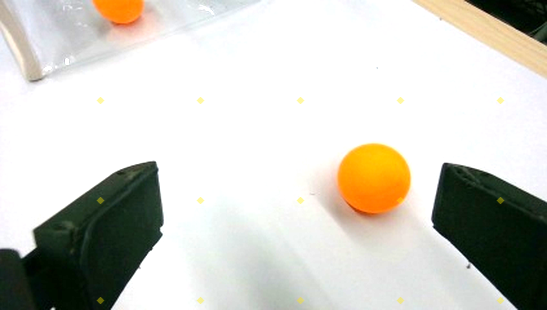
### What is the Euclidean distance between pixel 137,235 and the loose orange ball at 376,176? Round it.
11 centimeters

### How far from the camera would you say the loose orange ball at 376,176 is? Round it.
14 centimeters

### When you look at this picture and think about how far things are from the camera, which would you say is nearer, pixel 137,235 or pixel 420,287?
Pixel 137,235

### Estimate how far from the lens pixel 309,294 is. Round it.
15 centimeters

